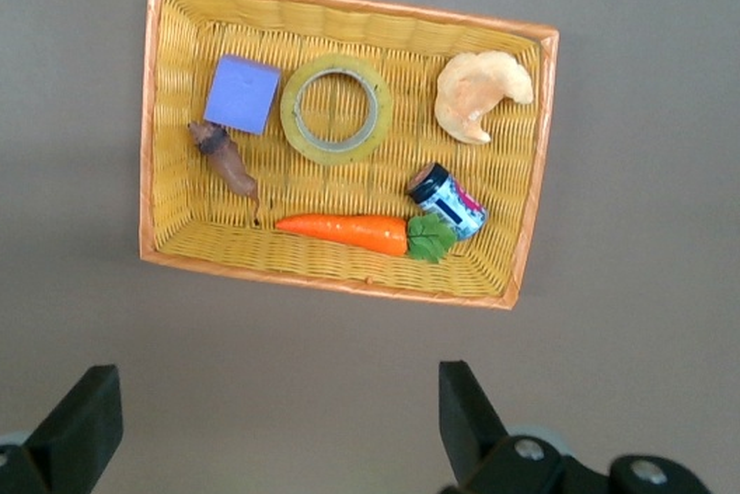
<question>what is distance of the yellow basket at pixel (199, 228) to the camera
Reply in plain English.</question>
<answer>From the viewpoint of this photo, the yellow basket at pixel (199, 228) is 59.2 cm away.</answer>
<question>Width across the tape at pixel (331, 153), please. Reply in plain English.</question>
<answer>The tape at pixel (331, 153) is approximately 11.2 cm in width.</answer>
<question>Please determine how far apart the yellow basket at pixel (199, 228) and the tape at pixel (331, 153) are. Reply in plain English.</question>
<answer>Between the yellow basket at pixel (199, 228) and the tape at pixel (331, 153), the distance is 16.8 cm.</answer>
